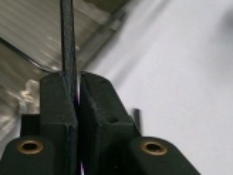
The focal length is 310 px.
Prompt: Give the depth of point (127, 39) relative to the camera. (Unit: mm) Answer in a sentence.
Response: The estimated depth of point (127, 39) from the camera is 345mm.

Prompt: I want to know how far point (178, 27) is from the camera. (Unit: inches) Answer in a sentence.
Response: Point (178, 27) lies at roughly 15.1in from the camera.

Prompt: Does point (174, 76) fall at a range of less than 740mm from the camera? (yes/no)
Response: Yes.

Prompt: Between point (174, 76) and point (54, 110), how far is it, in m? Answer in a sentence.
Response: The Euclidean distance from point (54, 110) to point (174, 76) measures 0.263m.

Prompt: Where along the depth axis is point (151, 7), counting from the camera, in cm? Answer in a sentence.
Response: The depth of point (151, 7) is 39.1cm.

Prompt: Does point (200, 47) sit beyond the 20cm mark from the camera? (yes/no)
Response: Yes.

